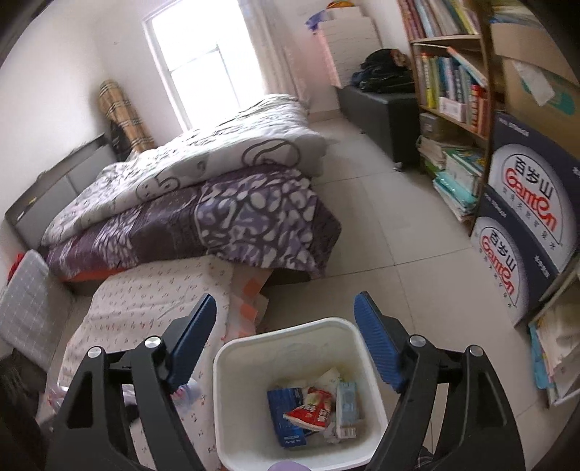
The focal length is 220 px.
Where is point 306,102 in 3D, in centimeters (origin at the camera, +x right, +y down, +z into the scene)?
(21.4, -141.0, 196.9)

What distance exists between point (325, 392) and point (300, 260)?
11.90 inches

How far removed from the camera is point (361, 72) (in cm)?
113.2

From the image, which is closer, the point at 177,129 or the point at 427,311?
the point at 427,311

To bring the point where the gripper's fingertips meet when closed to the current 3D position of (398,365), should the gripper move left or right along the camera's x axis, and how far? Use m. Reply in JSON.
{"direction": "right", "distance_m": 0.043}

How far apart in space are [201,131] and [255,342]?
57.16 inches

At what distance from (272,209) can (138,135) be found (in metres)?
2.62

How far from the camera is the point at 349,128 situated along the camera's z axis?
1728mm

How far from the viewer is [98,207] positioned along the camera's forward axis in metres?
0.75

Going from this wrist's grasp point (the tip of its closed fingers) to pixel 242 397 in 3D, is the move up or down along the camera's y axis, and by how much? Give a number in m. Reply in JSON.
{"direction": "down", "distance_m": 0.238}

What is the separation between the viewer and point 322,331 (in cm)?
31.7

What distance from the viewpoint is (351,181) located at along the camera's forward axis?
1065 mm

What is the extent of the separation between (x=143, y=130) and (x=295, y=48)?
6.630 ft

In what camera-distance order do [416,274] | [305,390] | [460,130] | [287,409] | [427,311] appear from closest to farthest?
[287,409], [305,390], [427,311], [416,274], [460,130]

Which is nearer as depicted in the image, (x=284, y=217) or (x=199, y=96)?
(x=284, y=217)

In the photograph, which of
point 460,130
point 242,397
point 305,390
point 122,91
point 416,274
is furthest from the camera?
point 122,91

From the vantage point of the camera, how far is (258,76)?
1889 millimetres

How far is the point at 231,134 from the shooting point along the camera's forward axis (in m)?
0.89

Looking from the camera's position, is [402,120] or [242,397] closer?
[242,397]

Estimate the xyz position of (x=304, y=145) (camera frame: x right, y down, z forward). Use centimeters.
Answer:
(4.7, -23.9, 52.8)

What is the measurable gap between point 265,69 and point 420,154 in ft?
5.85

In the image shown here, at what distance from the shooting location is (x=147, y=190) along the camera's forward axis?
636 millimetres

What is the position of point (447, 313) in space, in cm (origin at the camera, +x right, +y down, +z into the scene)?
(44.2, 20.2, 47.0)

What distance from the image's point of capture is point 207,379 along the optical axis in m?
0.28

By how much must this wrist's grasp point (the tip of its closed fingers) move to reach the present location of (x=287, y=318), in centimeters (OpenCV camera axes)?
(0.5, 19.1, 49.2)

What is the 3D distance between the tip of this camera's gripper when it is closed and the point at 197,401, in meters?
0.27

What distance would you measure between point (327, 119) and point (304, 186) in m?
1.98
